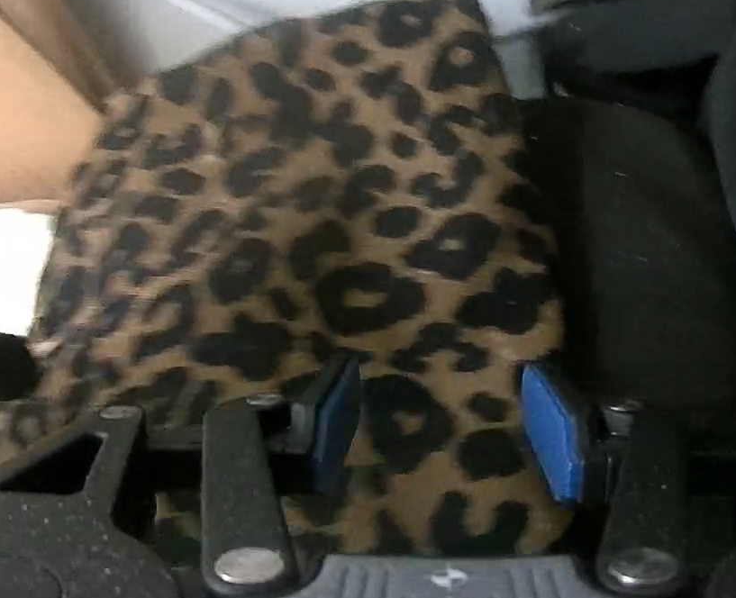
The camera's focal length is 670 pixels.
Between the point at 552,77 and the point at 271,267, which is further from where the shot was taken?
The point at 552,77
The point at 347,51 and the point at 495,330: which is further from the camera?
The point at 347,51
What's the camera depth reading for the point at 71,556? [cm]
Around 6.1 centimeters
Along the viewing direction, how far away is the point at 259,278? [cm]
Around 20.5 centimeters
Range to the point at 497,445? [cm]
Around 17.7 centimeters
